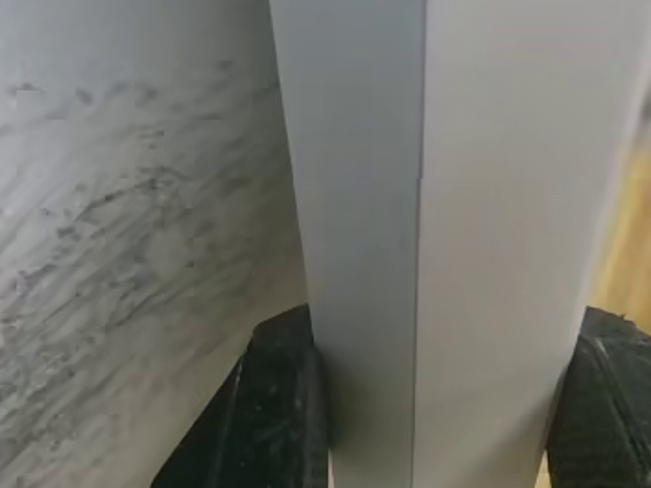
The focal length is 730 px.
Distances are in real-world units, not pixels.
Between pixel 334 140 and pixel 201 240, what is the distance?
0.039m

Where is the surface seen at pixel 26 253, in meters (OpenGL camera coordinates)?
(-0.030, -0.001, -0.075)

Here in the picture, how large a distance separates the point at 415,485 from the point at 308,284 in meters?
0.033

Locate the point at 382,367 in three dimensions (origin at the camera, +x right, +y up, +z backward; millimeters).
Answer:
(6, -13, -77)

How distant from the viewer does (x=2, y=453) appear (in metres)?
0.085

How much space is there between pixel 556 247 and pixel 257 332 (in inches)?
1.36

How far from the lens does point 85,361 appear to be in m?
0.089

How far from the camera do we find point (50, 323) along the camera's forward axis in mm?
82

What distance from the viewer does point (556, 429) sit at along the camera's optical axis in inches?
3.14

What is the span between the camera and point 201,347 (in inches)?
4.28

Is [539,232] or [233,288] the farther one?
[233,288]

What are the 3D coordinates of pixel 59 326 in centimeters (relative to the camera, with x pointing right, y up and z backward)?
(-3.0, -0.9, -8.4)

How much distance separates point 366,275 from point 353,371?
0.013m

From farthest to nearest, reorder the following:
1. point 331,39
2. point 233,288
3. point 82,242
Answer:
point 233,288
point 82,242
point 331,39

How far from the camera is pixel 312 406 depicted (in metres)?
0.072

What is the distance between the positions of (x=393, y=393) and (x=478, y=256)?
21 millimetres

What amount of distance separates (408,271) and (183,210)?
0.035 m

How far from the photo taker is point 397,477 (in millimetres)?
89

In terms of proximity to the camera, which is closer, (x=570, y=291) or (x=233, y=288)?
(x=570, y=291)

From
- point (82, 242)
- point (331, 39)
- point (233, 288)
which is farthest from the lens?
point (233, 288)

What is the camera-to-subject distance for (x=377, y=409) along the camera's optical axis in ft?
0.266

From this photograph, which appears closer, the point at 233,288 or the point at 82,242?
the point at 82,242

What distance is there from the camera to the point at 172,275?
96mm
